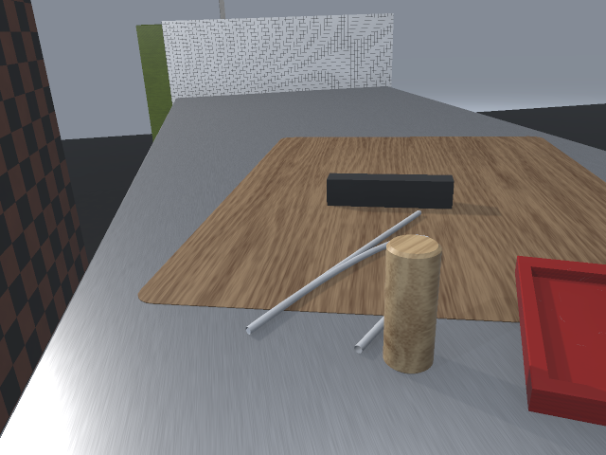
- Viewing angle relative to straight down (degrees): 68
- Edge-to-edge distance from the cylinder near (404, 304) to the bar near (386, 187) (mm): 191
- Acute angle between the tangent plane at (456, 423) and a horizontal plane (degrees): 0
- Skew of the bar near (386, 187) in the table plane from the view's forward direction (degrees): 79
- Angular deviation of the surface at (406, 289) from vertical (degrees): 0
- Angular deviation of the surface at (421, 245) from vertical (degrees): 90
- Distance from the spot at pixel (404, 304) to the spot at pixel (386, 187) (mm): 214
